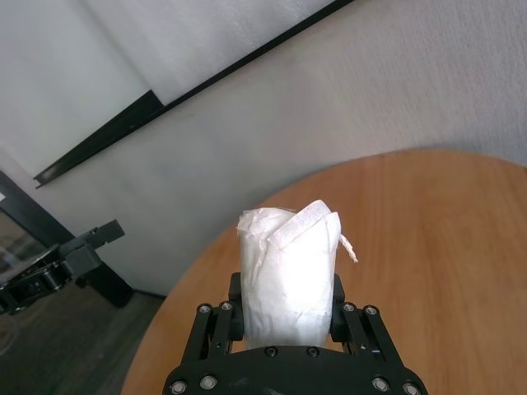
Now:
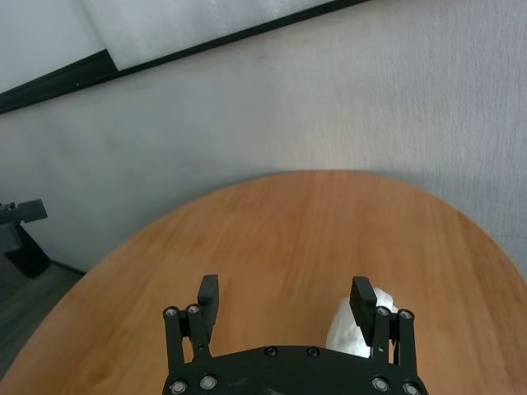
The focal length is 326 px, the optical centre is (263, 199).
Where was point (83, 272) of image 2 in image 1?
[164, 296]
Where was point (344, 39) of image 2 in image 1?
[367, 24]
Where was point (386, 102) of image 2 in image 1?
[423, 75]
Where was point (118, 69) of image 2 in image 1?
[164, 104]
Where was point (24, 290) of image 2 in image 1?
[117, 320]
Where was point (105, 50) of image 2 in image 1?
[150, 91]
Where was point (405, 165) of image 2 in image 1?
[456, 133]
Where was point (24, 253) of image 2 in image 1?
[110, 286]
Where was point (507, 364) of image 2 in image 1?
out of view
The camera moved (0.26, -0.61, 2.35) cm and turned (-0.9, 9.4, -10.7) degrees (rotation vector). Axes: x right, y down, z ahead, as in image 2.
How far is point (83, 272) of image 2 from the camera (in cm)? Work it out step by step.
In image 1: (164, 296)
Lens distortion: small
Corrected for the turn = (164, 296) rotated by (0.9, -9.4, 10.7) degrees = (85, 271)
Parallax in x = 85 - 83 = 2 px, too small to triangulate
Depth by eye ~ 197.9 cm
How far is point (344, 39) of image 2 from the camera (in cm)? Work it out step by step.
In image 1: (367, 24)
Lens distortion: small
Corrected for the turn = (367, 24) rotated by (0.9, -9.4, 10.7) degrees = (341, 42)
Parallax in x = 341 - 344 = -3 px, too small to triangulate
Depth by eye ~ 42.0 cm
